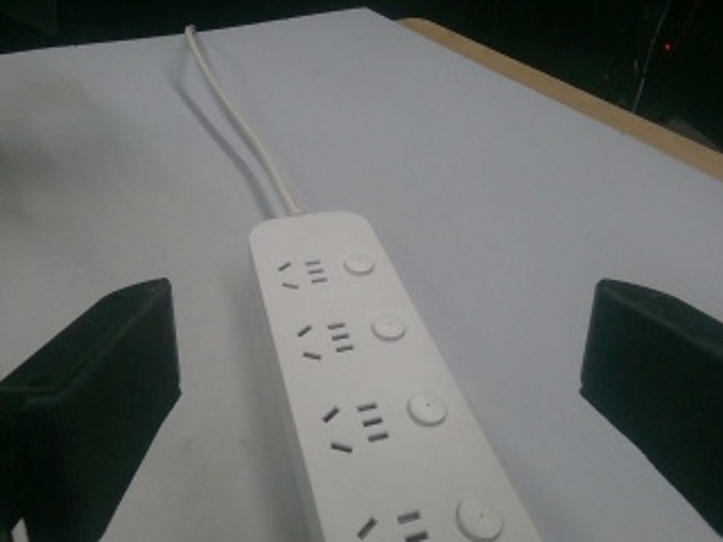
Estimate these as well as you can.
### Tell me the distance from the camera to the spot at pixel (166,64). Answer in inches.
18.8 inches.

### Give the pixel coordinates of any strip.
(378,373)

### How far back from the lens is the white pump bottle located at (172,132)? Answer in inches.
Not visible.

